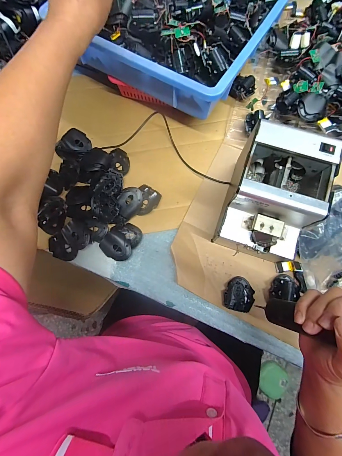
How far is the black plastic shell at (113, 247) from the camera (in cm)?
43.7
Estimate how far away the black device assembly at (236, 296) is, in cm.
41.9
